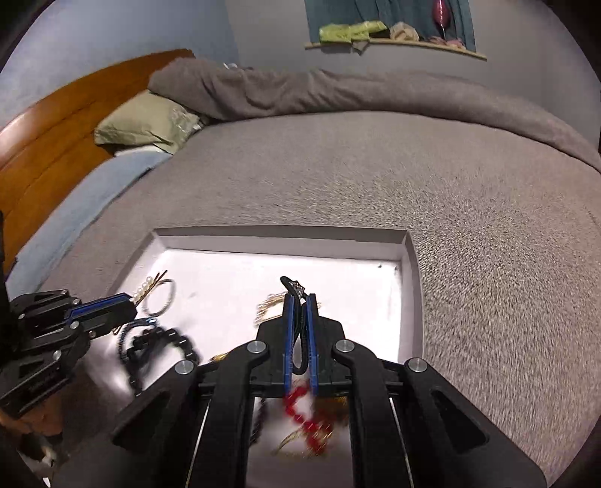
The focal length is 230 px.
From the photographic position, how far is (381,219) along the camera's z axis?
0.24 meters

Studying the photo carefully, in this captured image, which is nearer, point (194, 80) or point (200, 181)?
point (200, 181)

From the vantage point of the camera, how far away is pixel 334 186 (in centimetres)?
30.3

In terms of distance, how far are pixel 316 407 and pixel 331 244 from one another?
4.99 inches

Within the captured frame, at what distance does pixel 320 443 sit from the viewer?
100 mm

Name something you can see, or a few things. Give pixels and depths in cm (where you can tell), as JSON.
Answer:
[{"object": "tray", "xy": [286, 237], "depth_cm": 20.1}, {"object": "black cord bracelet", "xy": [297, 330]}, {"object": "large black bead bracelet", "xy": [162, 344]}]

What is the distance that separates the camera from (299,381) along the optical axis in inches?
5.34

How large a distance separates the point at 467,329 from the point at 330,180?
0.837 feet

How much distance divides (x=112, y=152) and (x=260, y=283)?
1038 millimetres

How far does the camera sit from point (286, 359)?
75 millimetres

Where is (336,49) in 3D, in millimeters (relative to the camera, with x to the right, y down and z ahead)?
(336, -1679, 1410)

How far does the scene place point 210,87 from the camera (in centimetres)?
67.9

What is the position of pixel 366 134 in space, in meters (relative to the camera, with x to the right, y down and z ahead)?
(0.146, -0.235, 0.430)

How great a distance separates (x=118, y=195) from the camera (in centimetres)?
50.1

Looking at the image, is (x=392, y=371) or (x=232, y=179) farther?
(x=232, y=179)

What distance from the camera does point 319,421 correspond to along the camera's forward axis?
0.11 m

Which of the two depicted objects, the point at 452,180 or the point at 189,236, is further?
the point at 452,180

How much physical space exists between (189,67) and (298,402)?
3.483ft
